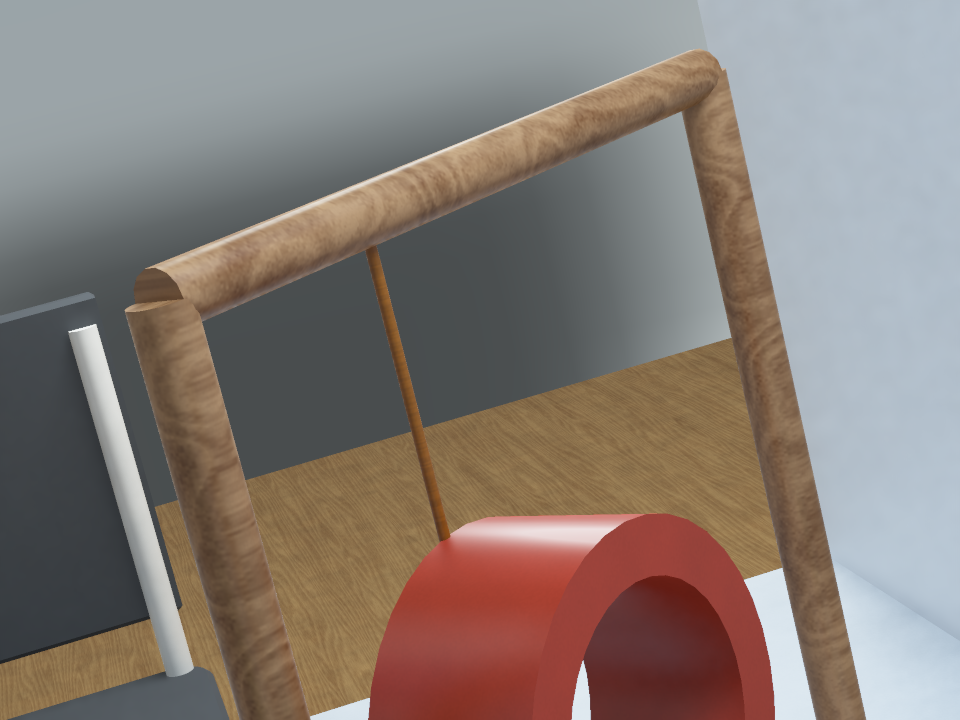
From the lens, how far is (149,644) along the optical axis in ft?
12.674

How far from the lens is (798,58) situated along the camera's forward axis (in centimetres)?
98.3

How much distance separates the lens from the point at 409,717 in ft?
1.687

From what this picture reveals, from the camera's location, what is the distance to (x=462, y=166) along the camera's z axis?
55.0 cm

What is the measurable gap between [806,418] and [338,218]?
0.634 m

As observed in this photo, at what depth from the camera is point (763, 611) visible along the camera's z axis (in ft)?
3.565

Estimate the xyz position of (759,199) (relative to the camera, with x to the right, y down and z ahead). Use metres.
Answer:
(0.137, -0.079, 1.088)

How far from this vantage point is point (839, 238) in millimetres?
996

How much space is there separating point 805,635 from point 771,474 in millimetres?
53

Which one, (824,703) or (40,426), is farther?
(40,426)

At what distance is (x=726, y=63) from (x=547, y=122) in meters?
0.516

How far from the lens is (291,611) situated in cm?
385.2

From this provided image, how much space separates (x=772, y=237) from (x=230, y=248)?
630 mm

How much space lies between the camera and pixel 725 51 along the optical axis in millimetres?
1076

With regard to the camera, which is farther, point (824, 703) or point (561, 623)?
point (824, 703)

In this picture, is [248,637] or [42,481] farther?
[42,481]

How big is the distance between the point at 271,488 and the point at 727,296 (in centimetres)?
409.9

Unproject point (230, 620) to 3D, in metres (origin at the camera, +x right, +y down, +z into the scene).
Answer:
(-0.055, 0.057, 0.486)

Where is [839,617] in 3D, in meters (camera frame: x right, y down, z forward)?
(0.110, 0.079, 0.679)

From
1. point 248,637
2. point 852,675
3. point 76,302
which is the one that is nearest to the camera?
point 248,637

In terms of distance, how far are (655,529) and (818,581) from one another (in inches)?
6.04

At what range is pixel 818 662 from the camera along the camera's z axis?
0.681m

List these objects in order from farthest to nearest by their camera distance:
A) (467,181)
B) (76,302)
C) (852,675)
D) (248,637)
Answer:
(76,302), (852,675), (467,181), (248,637)
